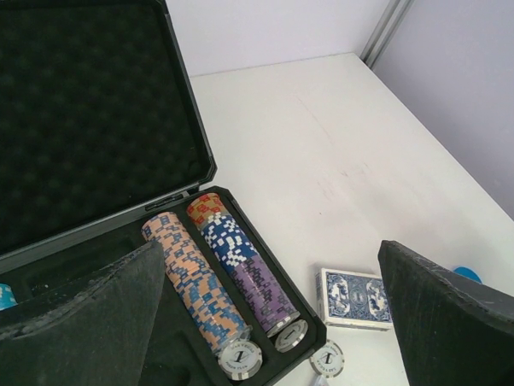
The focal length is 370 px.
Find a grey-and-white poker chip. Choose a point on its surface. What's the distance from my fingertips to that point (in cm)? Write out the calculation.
Where the fingertips would meet: at (272, 250), depth ≈ 14.9 cm
Grey-and-white poker chip: at (240, 358), depth ≈ 33.0 cm
Ahead = object depth - fingertip depth = 33.0 - 14.9 = 18.1 cm
Right of the fingertips ≈ -3.1 cm
Down from the fingertips ≈ 12.0 cm
Straight-line distance = sqrt(ahead^2 + right^2 + down^2) = sqrt(18.1^2 + (-3.1)^2 + 12.0^2) = 21.9 cm
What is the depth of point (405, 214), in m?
0.564
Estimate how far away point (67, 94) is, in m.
0.345
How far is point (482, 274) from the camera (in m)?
0.542
